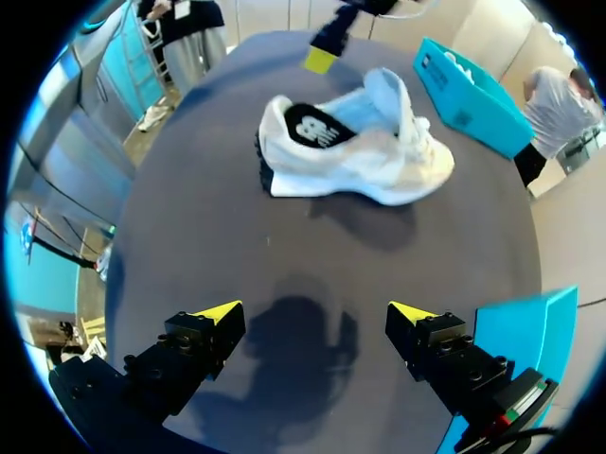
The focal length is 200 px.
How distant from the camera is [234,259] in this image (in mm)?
235

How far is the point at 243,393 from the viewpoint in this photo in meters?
0.181

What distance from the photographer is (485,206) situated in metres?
0.289

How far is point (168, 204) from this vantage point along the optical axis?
0.821ft

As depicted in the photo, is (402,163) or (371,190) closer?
(402,163)

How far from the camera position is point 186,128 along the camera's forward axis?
0.301 metres

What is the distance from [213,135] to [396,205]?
13.01 inches

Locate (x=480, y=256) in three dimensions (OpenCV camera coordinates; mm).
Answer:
(283, 42, 256)

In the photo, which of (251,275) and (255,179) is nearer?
(251,275)

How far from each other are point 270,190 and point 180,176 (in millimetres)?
166

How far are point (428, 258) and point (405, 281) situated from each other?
0.051 metres

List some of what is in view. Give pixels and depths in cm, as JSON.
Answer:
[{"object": "shoe", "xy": [365, 157], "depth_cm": 19.2}]

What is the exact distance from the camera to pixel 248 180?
0.269 metres

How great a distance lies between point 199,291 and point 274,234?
0.127 metres

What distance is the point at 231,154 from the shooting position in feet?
0.926

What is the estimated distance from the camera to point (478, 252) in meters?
0.258

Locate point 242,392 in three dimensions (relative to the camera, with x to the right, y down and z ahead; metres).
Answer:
(-0.094, 0.205, 0.182)
